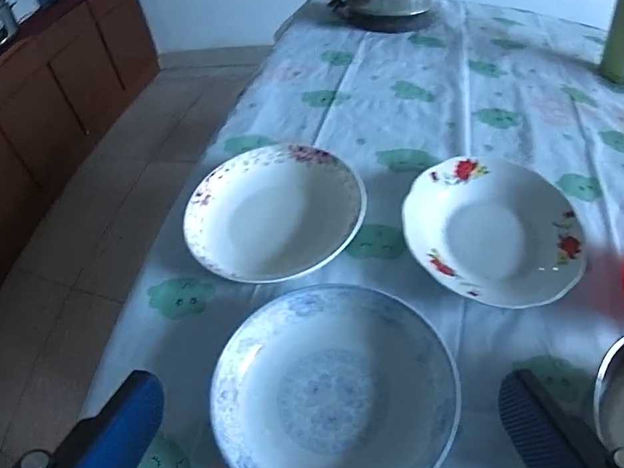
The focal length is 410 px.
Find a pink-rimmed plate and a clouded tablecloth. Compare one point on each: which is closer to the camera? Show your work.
Pink-rimmed plate: at (275, 212), depth ≈ 40.9 cm
Clouded tablecloth: at (526, 108), depth ≈ 48.8 cm
Depths: 40.9 < 48.8
Closer: pink-rimmed plate
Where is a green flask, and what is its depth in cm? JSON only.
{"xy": [623, 33], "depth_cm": 46.7}
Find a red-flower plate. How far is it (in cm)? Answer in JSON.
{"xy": [493, 229], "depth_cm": 37.5}
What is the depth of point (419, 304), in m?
0.34
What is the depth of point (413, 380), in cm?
28.7
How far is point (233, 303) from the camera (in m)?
0.35
